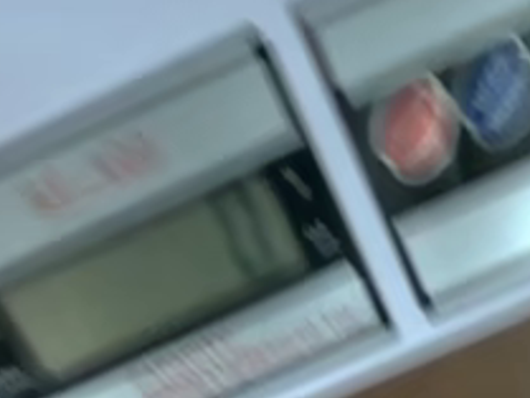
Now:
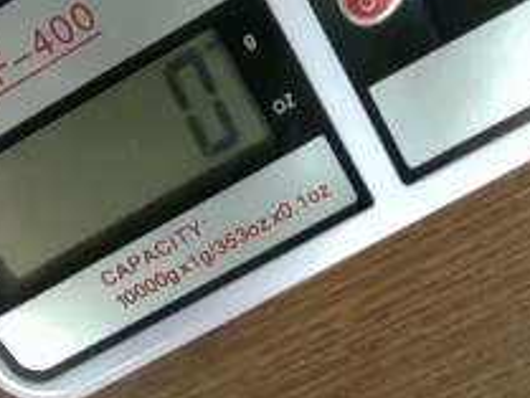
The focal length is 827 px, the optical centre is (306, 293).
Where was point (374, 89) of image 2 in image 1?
[402, 227]
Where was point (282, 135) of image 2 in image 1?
[314, 260]
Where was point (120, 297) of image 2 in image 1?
[147, 397]
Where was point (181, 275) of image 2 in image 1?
[206, 380]
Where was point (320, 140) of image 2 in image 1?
[347, 267]
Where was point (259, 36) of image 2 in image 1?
[302, 173]
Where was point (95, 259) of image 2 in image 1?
[126, 360]
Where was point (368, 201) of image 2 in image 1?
[389, 326]
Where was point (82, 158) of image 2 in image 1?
[127, 271]
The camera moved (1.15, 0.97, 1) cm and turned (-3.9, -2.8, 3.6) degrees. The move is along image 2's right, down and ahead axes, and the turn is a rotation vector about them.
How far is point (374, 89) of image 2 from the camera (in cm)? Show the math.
Match in image 1: (402, 227)
Lens distortion: small
Corrected for the turn = (402, 227) rotated by (3.9, 2.8, -3.6) degrees = (438, 162)
Shift in y = 162 - 89 = 73 px
Pixels from centre = 162 - 293 = -131 px
Depth = (focal length · move down - pixels from centre · move ahead) / shift = (827 · 0.97 - (-131) · 1) / 73 = (802.19 - (-131)) / 73 = 933.19 / 73 = 12.8 cm
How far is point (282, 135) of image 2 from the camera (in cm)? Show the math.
Match in image 1: (314, 260)
Lens distortion: small
Corrected for the turn = (314, 260) rotated by (3.9, 2.8, -3.6) degrees = (351, 202)
Shift in x = 351 - 282 = 69 px
Pixels from centre = 351 - 306 = 45 px
Depth = (focal length · move right - pixels from centre · move ahead) / shift = (827 · 1.15 - 45 · 1) / 69 = (951.05 - 45) / 69 = 906.05 / 69 = 13.1 cm
